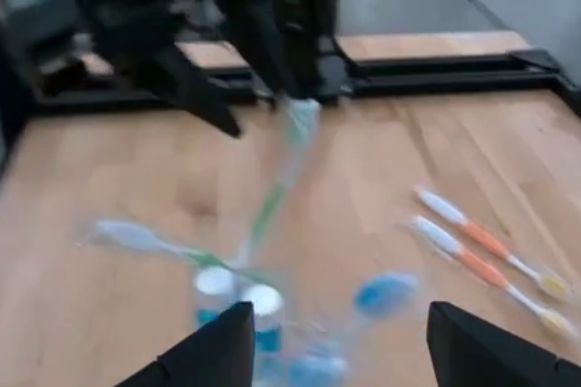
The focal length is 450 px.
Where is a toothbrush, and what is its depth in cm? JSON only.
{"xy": [551, 284], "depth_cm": 40.3}
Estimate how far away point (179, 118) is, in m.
0.566
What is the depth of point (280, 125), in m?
0.562
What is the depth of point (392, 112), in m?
0.585
